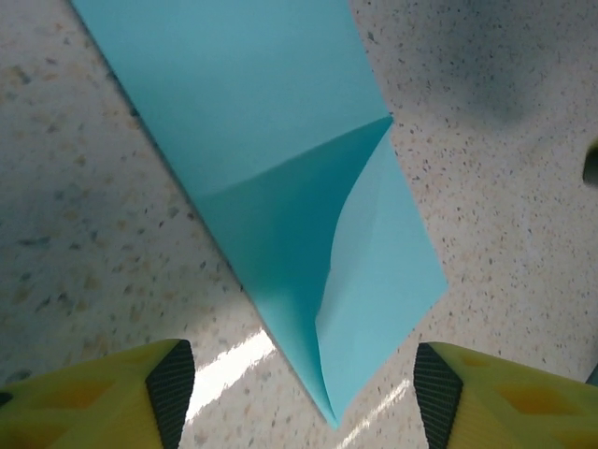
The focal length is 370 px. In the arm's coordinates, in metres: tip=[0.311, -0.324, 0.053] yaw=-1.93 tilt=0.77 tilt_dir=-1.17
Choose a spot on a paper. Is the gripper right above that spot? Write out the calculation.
Paper: at (256, 97)
Going straight down, the gripper lands at: (236, 324)
Error right in the image: about 0.006 m
Error up in the image: about 0.080 m
Image right, in the arm's axes = (cos(yaw), sin(yaw)) = (cos(-1.93), sin(-1.93)) = (-0.352, -0.936)
Image up, in the arm's axes = (-sin(yaw), cos(yaw)) = (0.936, -0.352)
Move = error right * image right + error up * image up = 0.006 * (-0.352, -0.936) + 0.080 * (0.936, -0.352) = (0.073, -0.034) m
New position = tip + move = (0.311, -0.324) + (0.073, -0.034) = (0.384, -0.358) m
Distance to move = sqrt(0.073^2 + (-0.034)^2) = 0.081 m
Lined up (within 0.02 m)? 0.081 >= 0.02, so no
